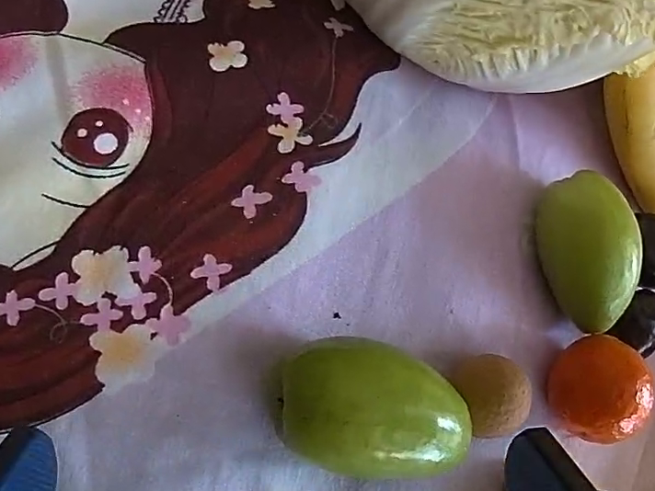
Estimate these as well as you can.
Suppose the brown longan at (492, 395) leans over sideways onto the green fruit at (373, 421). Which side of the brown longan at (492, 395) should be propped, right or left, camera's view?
left
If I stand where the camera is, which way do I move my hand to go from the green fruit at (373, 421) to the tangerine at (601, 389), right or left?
right
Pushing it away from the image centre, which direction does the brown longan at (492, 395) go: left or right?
right
